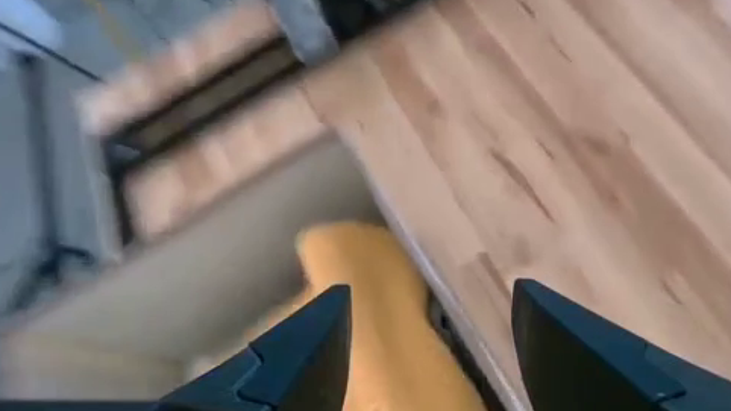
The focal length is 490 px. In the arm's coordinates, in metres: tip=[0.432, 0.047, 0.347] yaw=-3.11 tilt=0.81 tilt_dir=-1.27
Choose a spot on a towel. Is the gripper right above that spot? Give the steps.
Towel: at (378, 358)
Where the gripper would land: (521, 405)
Error right in the image ≈ -0.067 m
Error up in the image ≈ 0.014 m
Image right, in the arm's axes = (cos(yaw), sin(yaw)) = (cos(-3.11), sin(-3.11)) = (-1.000, -0.032)
Image up, in the arm's axes = (-sin(yaw), cos(yaw)) = (0.032, -1.000)
Move = error right × image right + error up × image up = -0.067 × (-1.000, -0.032) + 0.014 × (0.032, -1.000) = (0.067, -0.012) m
Goal = tip + move = (0.432, 0.047) + (0.067, -0.012) = (0.499, 0.035) m
Distance to move = √(0.067² + (-0.012)²) = 0.068 m
Lined up (within 0.02 m)? 0.068 ≥ 0.02, so no
